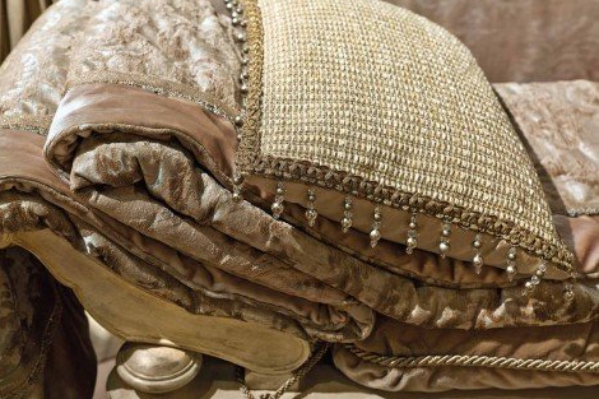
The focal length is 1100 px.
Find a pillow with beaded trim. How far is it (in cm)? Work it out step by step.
Position in the image: (382, 129)
Opposite edges: (224, 1), (569, 277)
Size in the image = sqrt((569 - 224)^2 + (277 - 1)^2) = 442 px
Real size ≈ 48.0 cm
Depth = focal length * real size / size in the image = 1100 * 48.0 / 442 = 119.5 cm
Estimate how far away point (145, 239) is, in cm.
116.3
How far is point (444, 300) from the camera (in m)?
1.238
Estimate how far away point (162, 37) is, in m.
1.278
